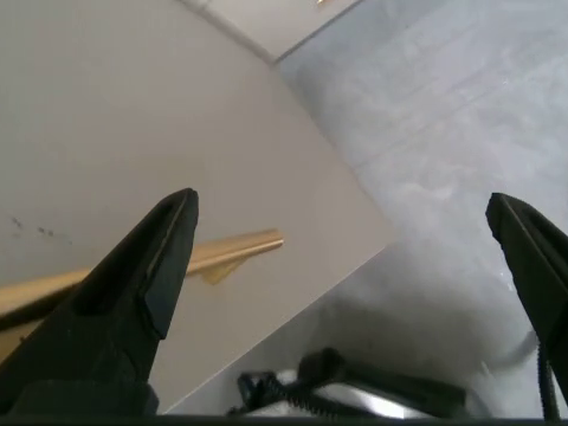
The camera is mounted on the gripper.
depth at the spot at pixel [423, 134]:
71.0 centimetres
the spot at pixel [481, 111] range from camera:
66.3 centimetres
the spot at pixel [421, 243] camera distance:
71.8 centimetres
estimated depth of the spot at pixel [463, 276]:
68.8 centimetres
distance between the spot at pixel [423, 134] and the spot at pixel [517, 185]:
19.0 centimetres
depth of the spot at pixel [517, 185]:
63.8 centimetres
the spot at pixel [471, 233] depth from viewpoint:
67.7 centimetres
